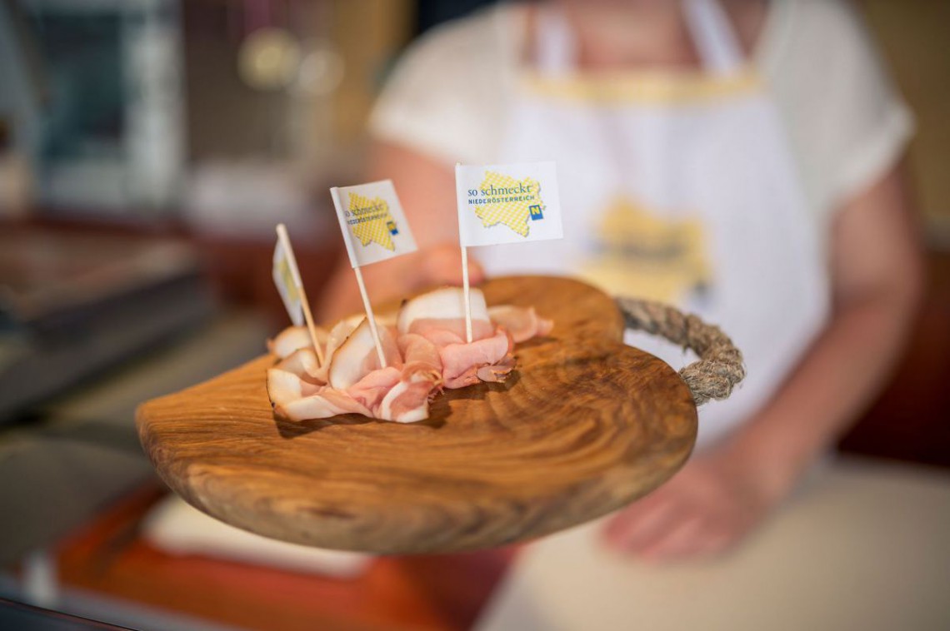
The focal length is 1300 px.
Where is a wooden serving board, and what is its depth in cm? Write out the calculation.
Pixel: (445, 459)
Endpoints: (167, 482), (696, 409)
Span in pixels = √((696 − 167)² + (482 − 409)²) = 534 px
Physical span ≈ 21.3 cm
Depth = focal length × physical span ÷ span in pixels = 1300 × 21.3 ÷ 534 = 51.9 cm
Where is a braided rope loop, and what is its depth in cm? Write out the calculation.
Pixel: (696, 339)
Endpoints: (617, 298), (737, 385)
Span in pixels = √((737 − 617)² + (385 − 298)²) = 148 px
Physical span ≈ 6.7 cm
Depth = focal length × physical span ÷ span in pixels = 1300 × 6.7 ÷ 148 = 58.9 cm
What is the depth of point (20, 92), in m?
0.796
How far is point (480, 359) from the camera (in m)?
0.583
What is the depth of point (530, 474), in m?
0.497
